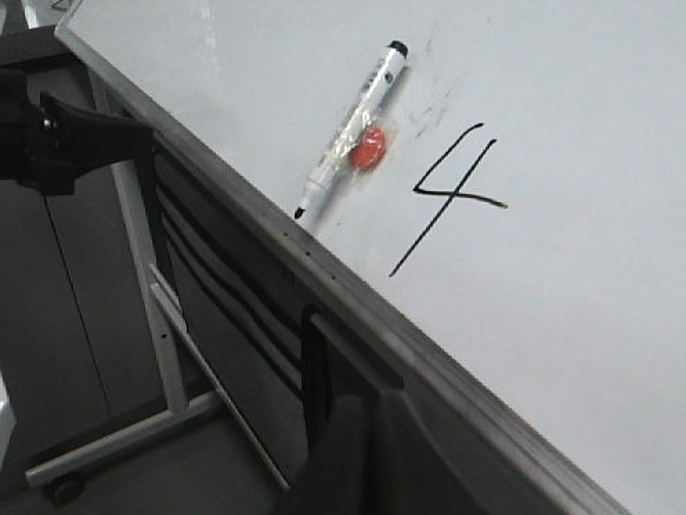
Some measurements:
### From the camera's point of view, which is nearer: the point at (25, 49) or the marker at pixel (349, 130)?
the marker at pixel (349, 130)

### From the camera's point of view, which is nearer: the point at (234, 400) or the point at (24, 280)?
the point at (234, 400)

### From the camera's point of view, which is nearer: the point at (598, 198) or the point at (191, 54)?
the point at (598, 198)

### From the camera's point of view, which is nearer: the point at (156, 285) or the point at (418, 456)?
the point at (418, 456)

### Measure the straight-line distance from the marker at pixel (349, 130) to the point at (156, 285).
0.843 meters

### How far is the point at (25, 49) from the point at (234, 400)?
0.552 meters

